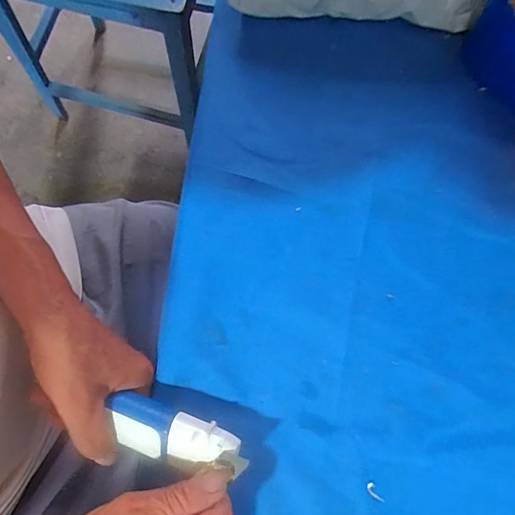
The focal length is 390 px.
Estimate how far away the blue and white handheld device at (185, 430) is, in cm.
26.5
